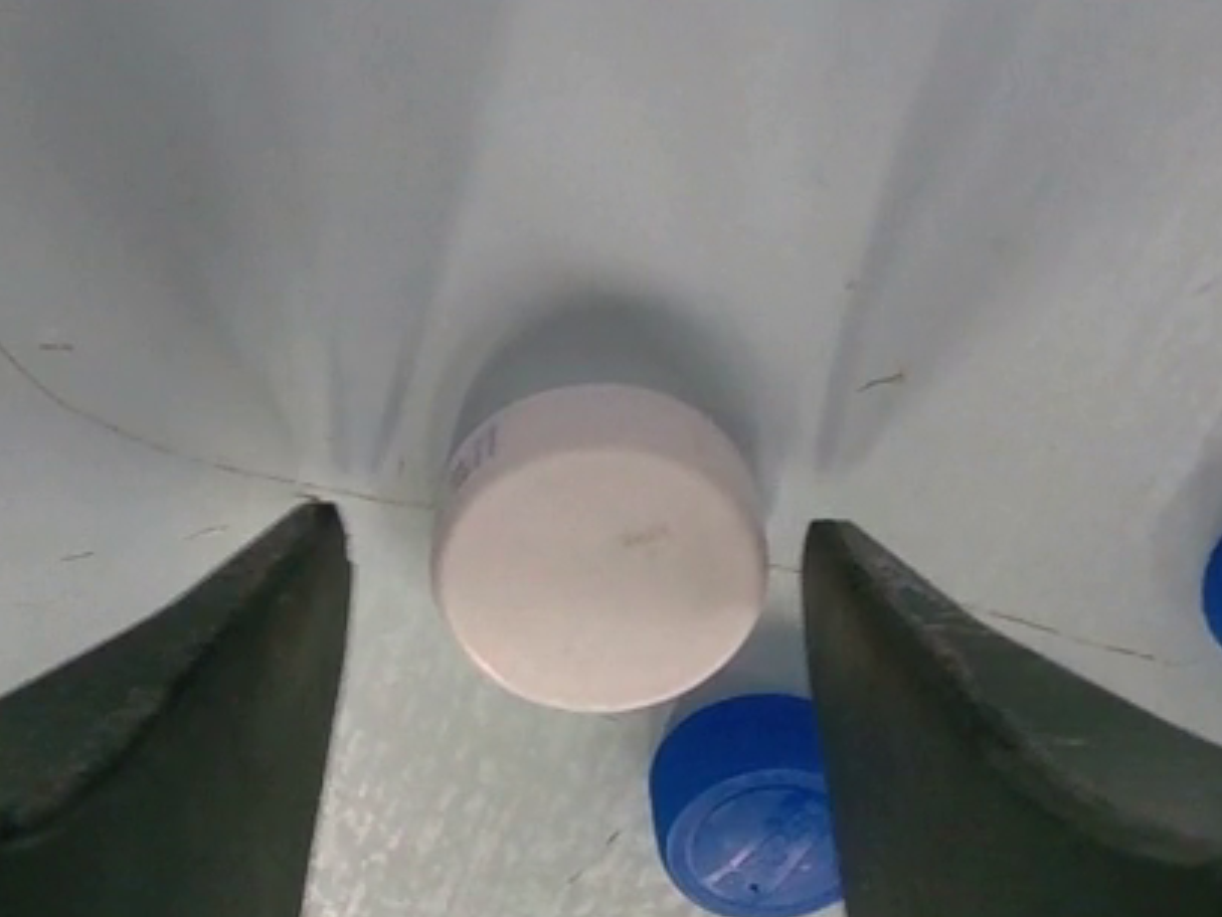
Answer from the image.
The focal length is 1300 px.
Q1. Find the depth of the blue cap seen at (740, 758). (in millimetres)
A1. 166 millimetres

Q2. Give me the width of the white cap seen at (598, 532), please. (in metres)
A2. 0.038 metres

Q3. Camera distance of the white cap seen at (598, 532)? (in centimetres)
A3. 14.8 centimetres

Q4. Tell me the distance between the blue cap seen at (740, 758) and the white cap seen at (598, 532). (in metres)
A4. 0.040 metres

